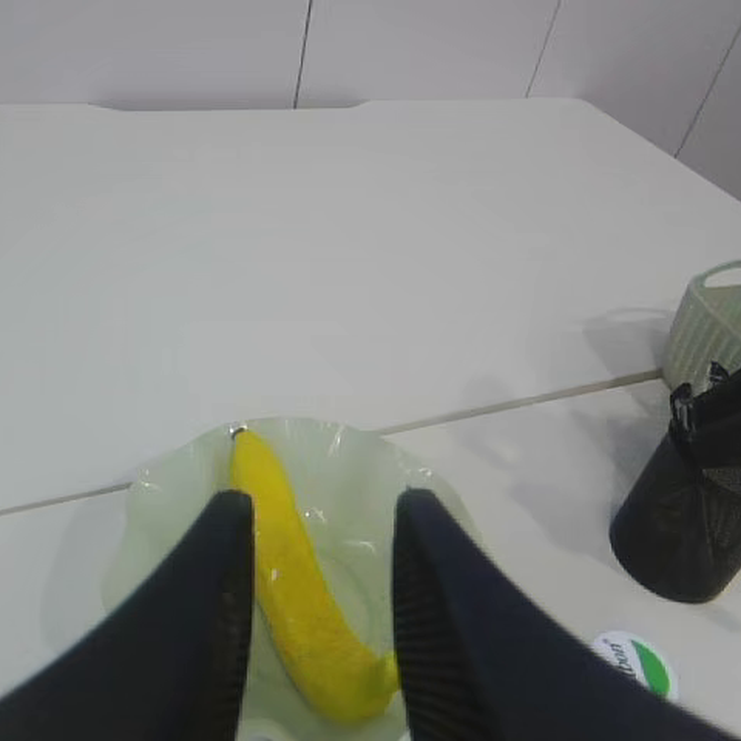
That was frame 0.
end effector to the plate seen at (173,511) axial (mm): 288
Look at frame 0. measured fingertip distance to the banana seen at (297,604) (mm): 318
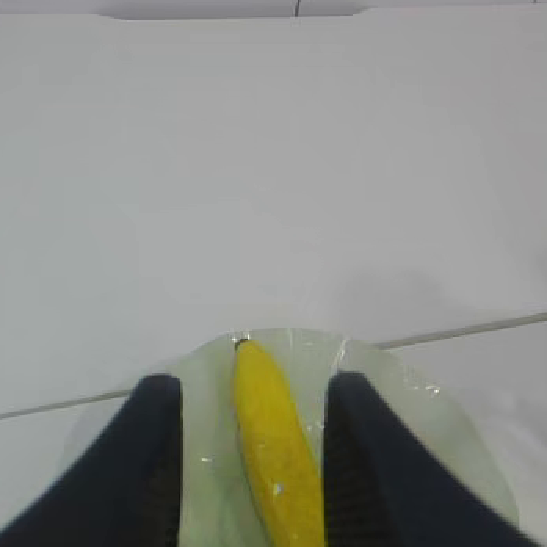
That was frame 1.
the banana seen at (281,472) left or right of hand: right
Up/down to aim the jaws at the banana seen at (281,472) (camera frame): down
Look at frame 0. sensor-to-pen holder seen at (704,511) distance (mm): 461
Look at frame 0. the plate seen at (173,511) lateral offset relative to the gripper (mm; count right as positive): -88
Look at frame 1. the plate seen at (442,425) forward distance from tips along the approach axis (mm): 295
